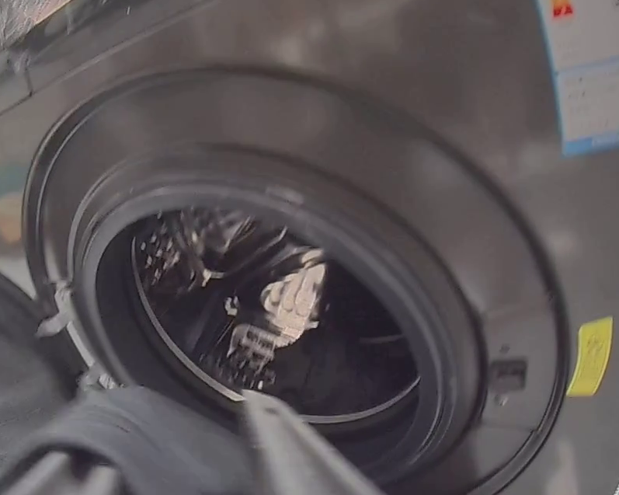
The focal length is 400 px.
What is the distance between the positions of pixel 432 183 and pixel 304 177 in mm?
67

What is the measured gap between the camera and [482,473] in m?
0.296

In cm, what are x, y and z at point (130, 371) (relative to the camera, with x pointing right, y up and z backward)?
(-17.5, -13.3, -38.2)

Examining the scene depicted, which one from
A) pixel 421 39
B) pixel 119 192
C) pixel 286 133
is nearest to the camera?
pixel 421 39

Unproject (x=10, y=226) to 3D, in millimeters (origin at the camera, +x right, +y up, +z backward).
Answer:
(-289, 13, -323)

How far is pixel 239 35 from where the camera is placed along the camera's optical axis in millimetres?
180

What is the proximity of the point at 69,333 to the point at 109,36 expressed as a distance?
325 millimetres

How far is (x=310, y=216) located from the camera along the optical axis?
227 millimetres

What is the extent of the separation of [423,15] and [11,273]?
45.0 centimetres

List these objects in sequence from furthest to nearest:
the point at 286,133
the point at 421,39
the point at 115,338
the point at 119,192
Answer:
1. the point at 115,338
2. the point at 119,192
3. the point at 286,133
4. the point at 421,39

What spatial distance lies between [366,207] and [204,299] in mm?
480

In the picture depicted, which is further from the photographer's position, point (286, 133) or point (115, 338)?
point (115, 338)

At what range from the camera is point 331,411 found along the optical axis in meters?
0.464

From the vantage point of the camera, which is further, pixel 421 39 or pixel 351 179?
pixel 351 179

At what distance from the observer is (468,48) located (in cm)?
16.2

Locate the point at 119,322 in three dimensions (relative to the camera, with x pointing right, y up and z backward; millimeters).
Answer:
(-185, -80, -373)

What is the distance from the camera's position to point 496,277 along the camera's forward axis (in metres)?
0.221

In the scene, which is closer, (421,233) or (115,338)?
(421,233)

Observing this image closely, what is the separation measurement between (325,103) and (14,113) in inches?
9.67

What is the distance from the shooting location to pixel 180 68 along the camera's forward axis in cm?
19.8

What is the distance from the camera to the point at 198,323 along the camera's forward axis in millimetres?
581

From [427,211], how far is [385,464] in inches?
8.67

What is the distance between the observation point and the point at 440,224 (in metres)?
0.215
